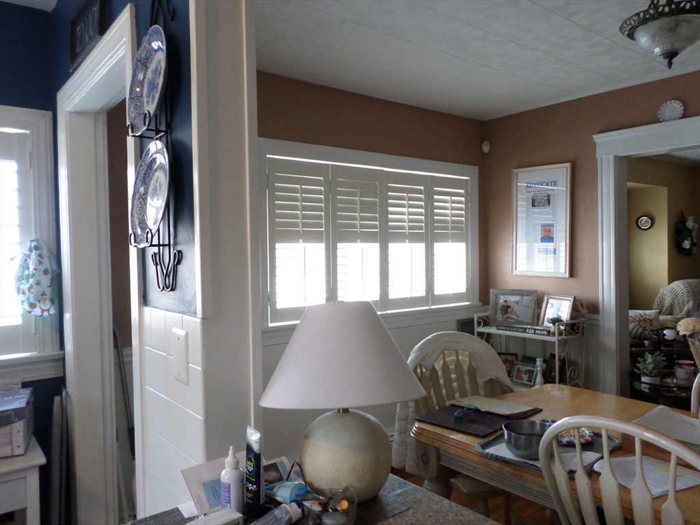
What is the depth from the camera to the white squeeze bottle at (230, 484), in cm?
104.0
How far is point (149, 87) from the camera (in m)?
1.20
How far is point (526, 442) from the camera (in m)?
1.61
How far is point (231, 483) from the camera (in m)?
1.02
